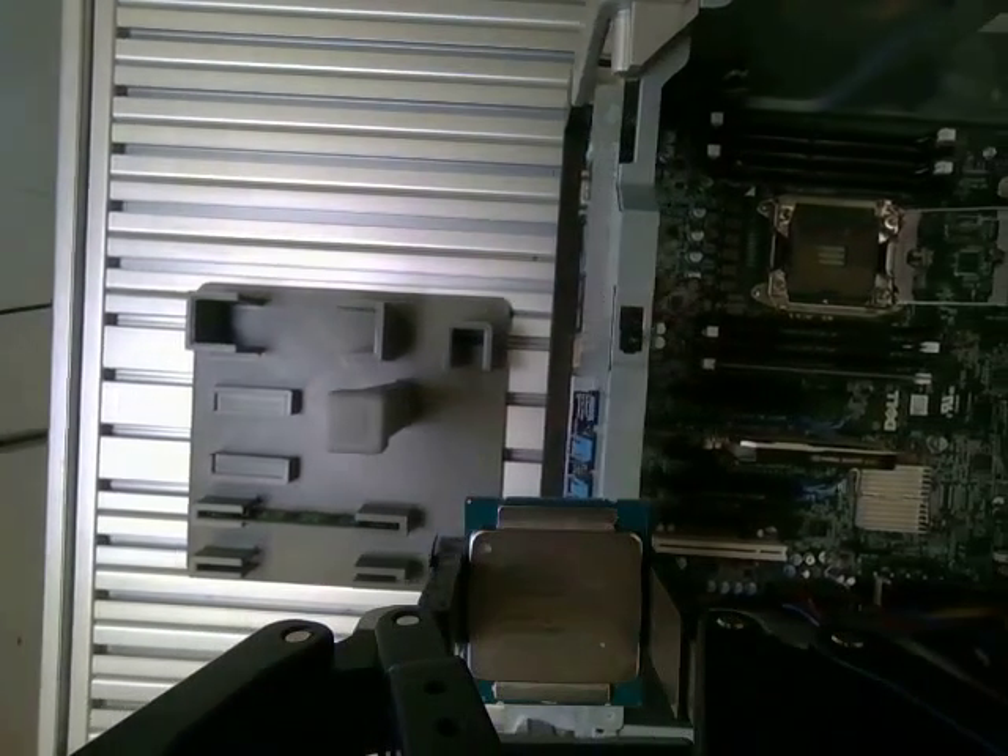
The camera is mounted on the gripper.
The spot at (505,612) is 27cm above the tabletop.
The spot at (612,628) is 27cm above the tabletop.
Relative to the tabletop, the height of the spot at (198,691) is 34cm.
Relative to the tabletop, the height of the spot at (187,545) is 0cm.
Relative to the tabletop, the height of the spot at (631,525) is 27cm.
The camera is 43cm above the tabletop.
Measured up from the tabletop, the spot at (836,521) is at 0cm.
